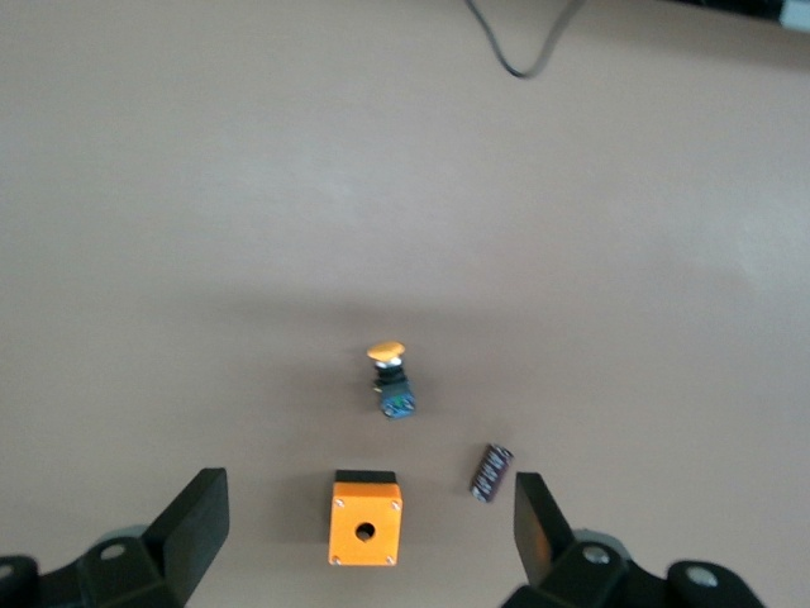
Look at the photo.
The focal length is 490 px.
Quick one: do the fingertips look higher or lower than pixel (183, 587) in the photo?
higher
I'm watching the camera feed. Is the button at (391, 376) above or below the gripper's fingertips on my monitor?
above
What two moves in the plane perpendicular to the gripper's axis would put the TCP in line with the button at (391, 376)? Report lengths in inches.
left by 0.1 / down by 2.4
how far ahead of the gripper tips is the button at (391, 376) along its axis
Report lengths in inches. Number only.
14.4
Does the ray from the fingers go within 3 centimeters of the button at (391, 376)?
nope
